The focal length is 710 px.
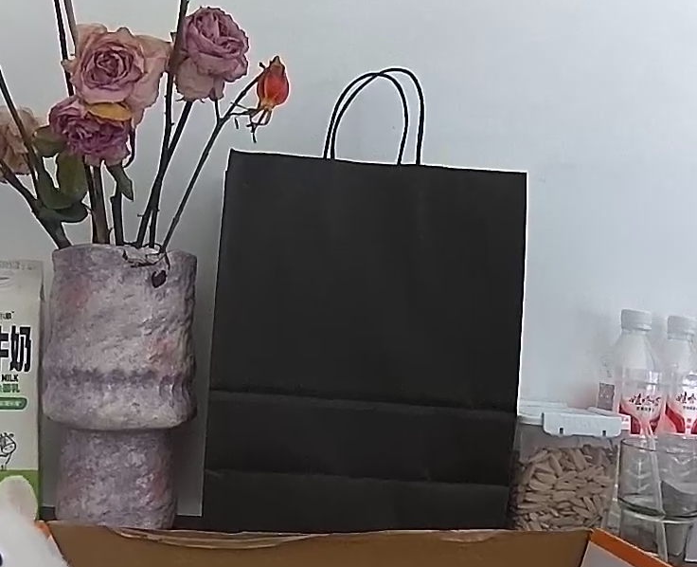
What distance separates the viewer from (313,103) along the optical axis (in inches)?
27.21

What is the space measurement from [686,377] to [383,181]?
0.37 metres

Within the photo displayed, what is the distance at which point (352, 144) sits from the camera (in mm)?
678

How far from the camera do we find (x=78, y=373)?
21.01 inches

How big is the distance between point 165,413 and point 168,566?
0.21 m

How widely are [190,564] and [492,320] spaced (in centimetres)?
32.5

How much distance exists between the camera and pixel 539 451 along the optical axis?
0.58 meters

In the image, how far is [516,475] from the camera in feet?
1.93

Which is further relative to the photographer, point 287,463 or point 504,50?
point 504,50

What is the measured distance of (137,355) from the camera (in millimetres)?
542

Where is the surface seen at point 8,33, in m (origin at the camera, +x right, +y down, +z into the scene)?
(-0.350, -0.285, 0.667)

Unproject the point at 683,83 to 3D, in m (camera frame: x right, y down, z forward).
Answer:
(0.387, -0.248, 0.740)

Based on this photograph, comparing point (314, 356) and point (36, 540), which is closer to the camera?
point (36, 540)

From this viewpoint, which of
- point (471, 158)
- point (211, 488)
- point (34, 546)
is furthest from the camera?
point (471, 158)

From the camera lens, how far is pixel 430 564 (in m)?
0.38

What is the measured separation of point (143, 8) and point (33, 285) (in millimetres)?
317

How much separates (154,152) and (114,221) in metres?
0.10

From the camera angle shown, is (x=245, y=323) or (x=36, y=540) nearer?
(x=36, y=540)

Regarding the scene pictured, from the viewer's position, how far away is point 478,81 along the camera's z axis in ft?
2.34

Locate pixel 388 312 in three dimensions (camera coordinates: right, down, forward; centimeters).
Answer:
(3.3, 2.3, 57.7)

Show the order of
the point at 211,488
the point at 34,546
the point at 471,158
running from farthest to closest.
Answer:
the point at 471,158, the point at 211,488, the point at 34,546

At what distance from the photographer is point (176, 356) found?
1.860 feet

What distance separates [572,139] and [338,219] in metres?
0.30
